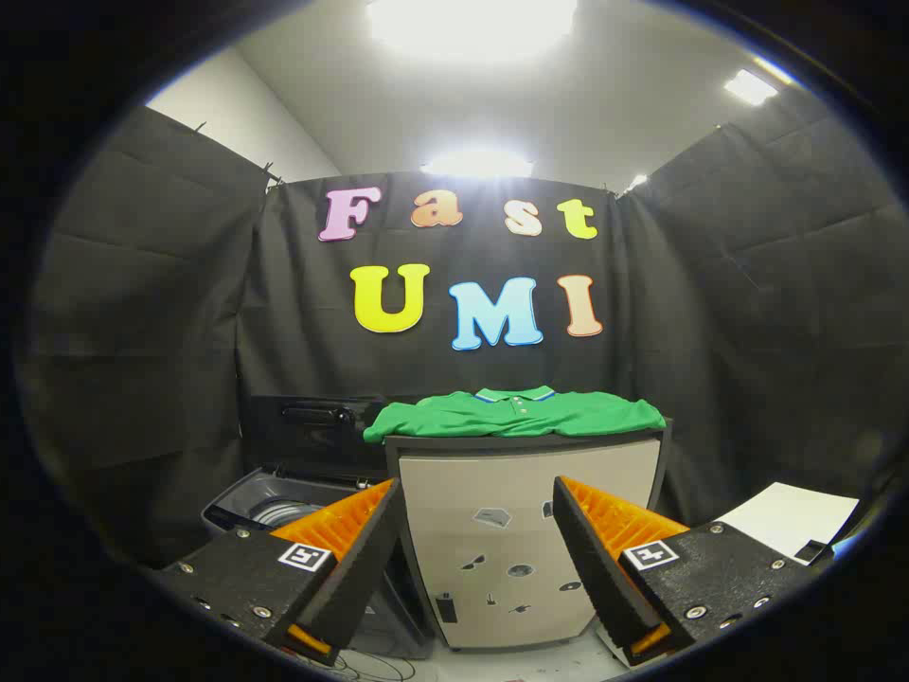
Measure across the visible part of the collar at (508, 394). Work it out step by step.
True size ≈ 15.7 cm
Edges: (474, 396), (554, 392)
Size in the image = √((554 - 474)² + (396 - 392)²) = 80 px
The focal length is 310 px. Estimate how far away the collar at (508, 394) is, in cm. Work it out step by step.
Distance from the camera = focal length × true size / size in the image = 310 × 15.7 / 80 = 60.8 cm
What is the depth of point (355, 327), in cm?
115.7
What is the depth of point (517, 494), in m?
0.364
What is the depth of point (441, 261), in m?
1.259
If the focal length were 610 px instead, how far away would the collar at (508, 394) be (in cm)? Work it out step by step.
Distance from the camera = focal length × true size / size in the image = 610 × 15.7 / 80 = 119.7 cm
